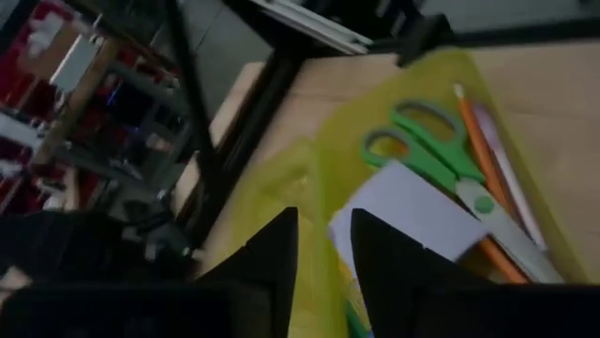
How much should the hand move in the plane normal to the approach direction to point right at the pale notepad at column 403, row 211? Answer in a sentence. Move the gripper 5.5 cm right and 3.6 cm down.
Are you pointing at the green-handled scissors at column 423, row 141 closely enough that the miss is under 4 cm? no
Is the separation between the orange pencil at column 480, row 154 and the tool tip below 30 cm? yes
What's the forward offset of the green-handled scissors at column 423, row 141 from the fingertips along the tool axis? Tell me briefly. 14.1 cm or so.
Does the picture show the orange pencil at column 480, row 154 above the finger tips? Yes.
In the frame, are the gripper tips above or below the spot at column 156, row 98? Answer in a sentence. In the frame, the gripper tips are below the spot at column 156, row 98.
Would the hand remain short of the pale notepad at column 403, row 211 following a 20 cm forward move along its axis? no
